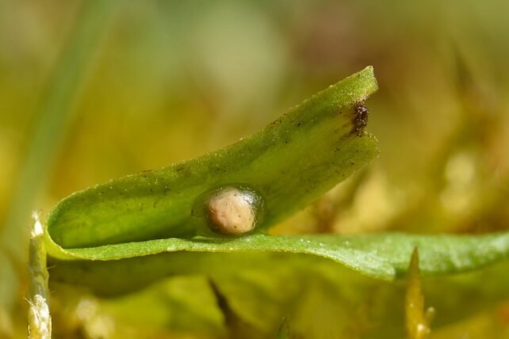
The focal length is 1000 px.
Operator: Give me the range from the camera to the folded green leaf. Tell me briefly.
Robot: Roughly 1.4 inches from the viewpoint.
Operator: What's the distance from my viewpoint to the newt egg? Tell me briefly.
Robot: 1.4 inches or so.
